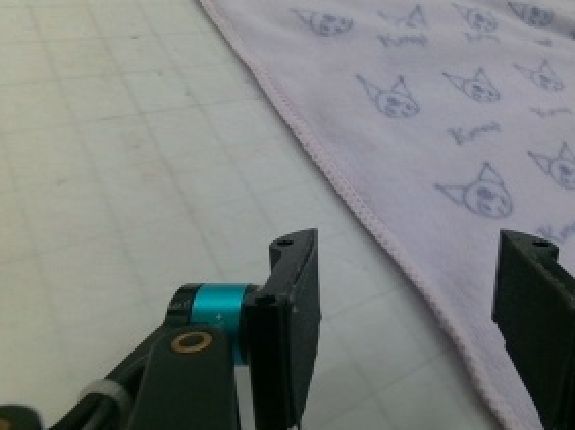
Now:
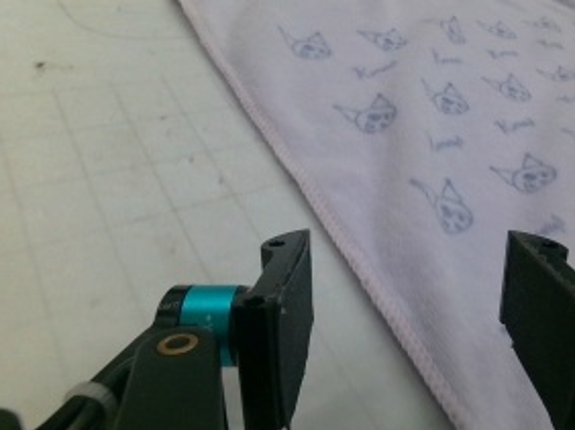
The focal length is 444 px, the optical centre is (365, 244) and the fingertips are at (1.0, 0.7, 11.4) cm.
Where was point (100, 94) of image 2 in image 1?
[74, 13]
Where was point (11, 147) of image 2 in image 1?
out of view
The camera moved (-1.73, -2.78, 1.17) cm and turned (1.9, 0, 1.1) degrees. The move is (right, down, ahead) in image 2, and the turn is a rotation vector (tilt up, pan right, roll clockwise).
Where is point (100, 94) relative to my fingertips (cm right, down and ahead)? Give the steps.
Same point in image 1: (74, 13)
Lens distortion: small
With the camera's turn undone = (74, 13) rotated by (-1.9, 0, -1.1) degrees = (75, 37)
Shift in y = 37 − 94 = -57 px
Pixels from centre = 37 − 244 = -207 px
Depth = (focal length × move down − pixels from centre × move ahead) ÷ shift = (444 × (-2.78) − (-207) × 1.17) ÷ (-57) = (-1234.32 − (-242.19)) ÷ (-57) = -992.13 ÷ (-57) = 17.4 cm
Right of the camera = (x − centre x) × depth ÷ focal length = (100 − 365) × 17.4 ÷ 444 = -10.4 cm
Down from the camera = (y − centre y) × depth ÷ focal length = (94 − 244) × 17.4 ÷ 444 = -5.9 cm
From the fingertips = (right, down, depth) − fingertips = (-10.4, -5.9, 17.4) − (1.0, 0.7, 11.4) = (-11.4, -6.6, 6.0) cm
If I closed now, would that point be between the fingertips? no
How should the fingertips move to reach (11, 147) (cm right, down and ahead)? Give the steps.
Same point in image 1: out of view, so can't triangulate
Depth ≈ 14.2 cm
Right of the camera ≈ -11.5 cm
Down from the camera ≈ -3.1 cm
From the fingertips = (right, down, depth) − fingertips = (-11.5, -3.1, 14.2) − (1.0, 0.7, 11.4) = (-12.5, -3.8, 2.8) cm
If I closed now, would that point be between the fingertips? no
